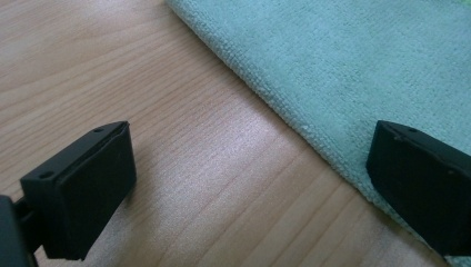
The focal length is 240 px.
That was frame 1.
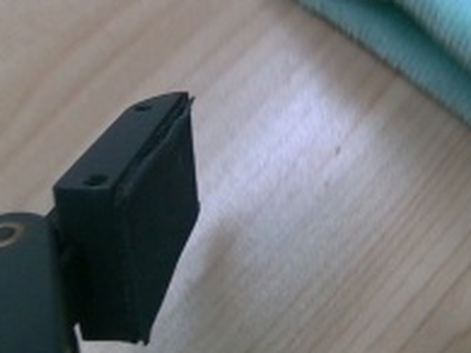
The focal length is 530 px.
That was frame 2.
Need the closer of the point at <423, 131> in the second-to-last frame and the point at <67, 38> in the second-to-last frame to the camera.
The point at <423, 131> in the second-to-last frame.
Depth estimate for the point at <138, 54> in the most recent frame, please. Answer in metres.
0.153 m.
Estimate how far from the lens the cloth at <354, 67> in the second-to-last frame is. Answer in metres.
0.105 m.
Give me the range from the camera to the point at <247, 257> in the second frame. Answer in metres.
0.131 m.
